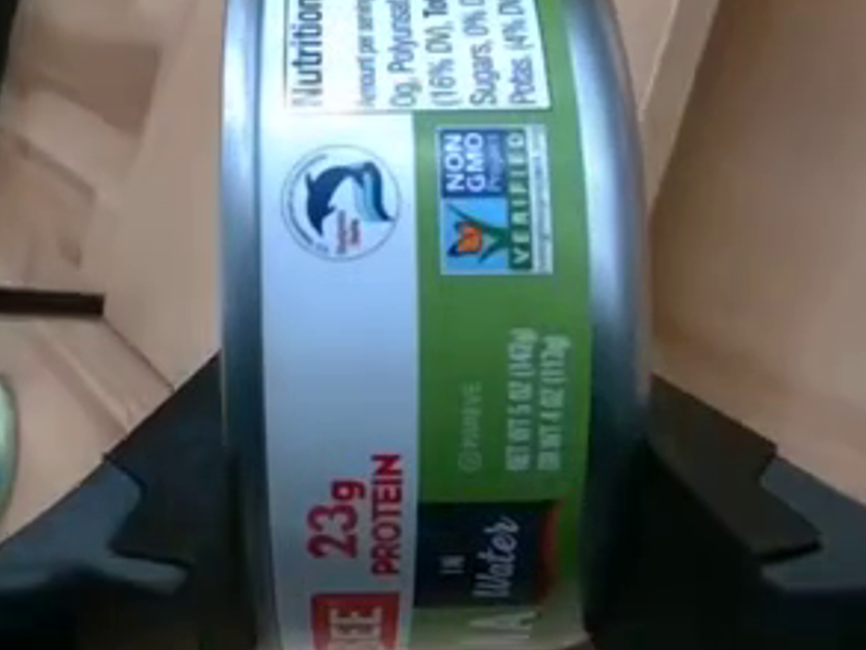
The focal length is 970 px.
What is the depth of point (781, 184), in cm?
20.2
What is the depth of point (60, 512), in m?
0.068
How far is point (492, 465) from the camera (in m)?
0.078
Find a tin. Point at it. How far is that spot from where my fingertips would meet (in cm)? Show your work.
Where the fingertips would meet: pixel (423, 385), depth ≈ 10.9 cm
Tin: pixel (438, 379), depth ≈ 7.7 cm
Forward = object depth − fingertip depth = 7.7 − 10.9 = -3.2 cm
Right of the fingertips ≈ -0.2 cm
Down from the fingertips ≈ -0.6 cm
Straight-line distance = √(forward² + right² + down²) = √((-3.2)² + (-0.2)² + (-0.6)²) = 3.3 cm
